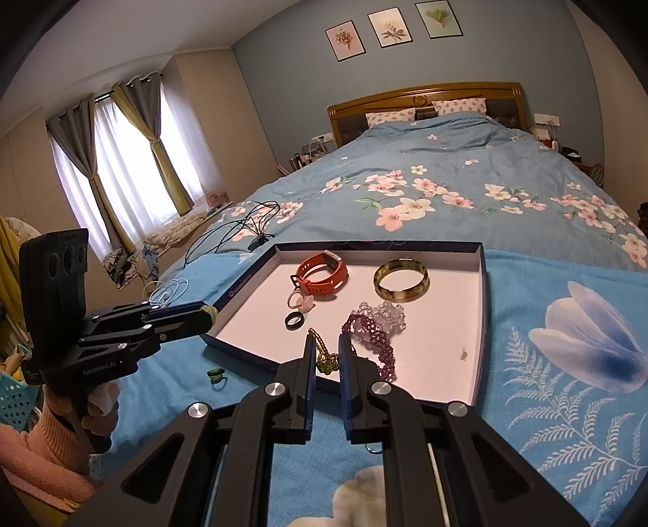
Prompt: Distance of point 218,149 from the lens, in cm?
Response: Around 215.8 cm

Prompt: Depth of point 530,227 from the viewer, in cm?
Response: Around 38.3 cm

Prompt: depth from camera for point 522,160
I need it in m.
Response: Around 0.724 m

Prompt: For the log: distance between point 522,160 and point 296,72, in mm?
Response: Around 2317 mm

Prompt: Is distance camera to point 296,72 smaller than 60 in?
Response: No

